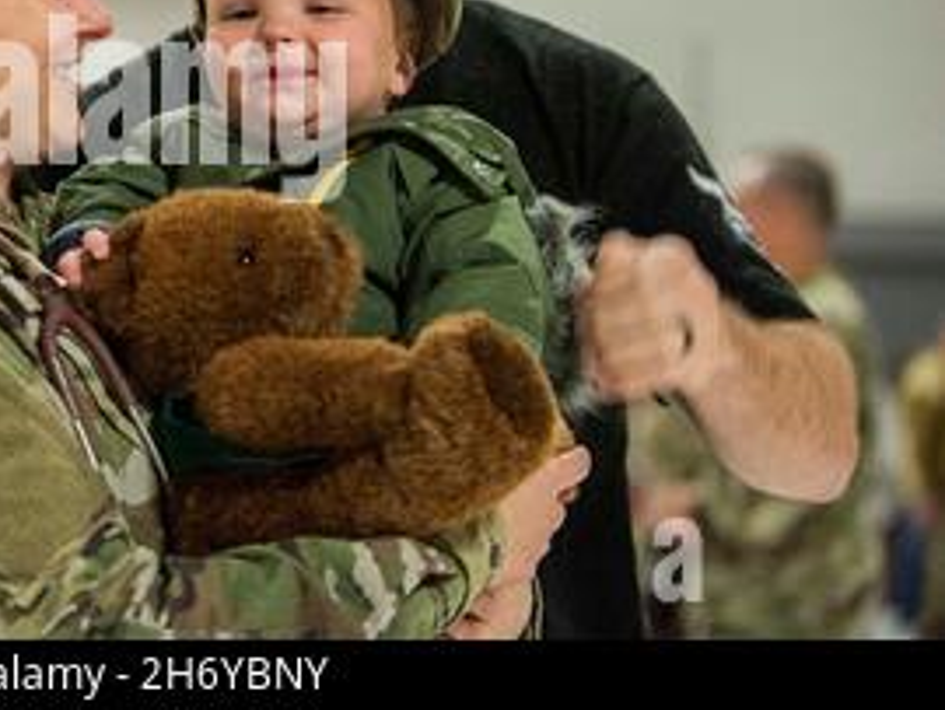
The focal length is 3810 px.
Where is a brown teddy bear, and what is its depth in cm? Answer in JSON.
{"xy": [309, 379], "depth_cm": 217.2}
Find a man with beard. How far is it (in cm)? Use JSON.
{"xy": [512, 75], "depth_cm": 249.5}
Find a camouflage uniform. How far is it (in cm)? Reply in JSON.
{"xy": [5, 459], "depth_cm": 217.3}
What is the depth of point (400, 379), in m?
2.161
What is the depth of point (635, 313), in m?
2.325
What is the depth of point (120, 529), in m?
2.178
